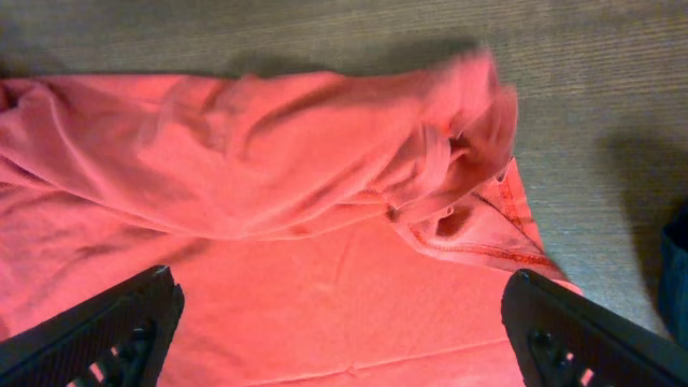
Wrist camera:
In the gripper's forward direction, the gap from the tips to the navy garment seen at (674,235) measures 10.8 centimetres.
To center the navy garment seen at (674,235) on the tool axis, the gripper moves 19.9 centimetres right and 3.9 centimetres down.
